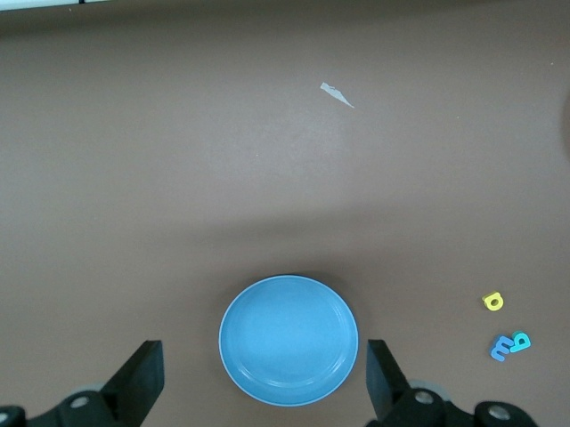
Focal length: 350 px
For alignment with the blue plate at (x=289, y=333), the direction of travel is right.
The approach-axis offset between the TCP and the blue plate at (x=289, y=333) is 33.6 centimeters.
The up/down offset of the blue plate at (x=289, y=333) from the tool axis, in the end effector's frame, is 14.0 centimeters down.
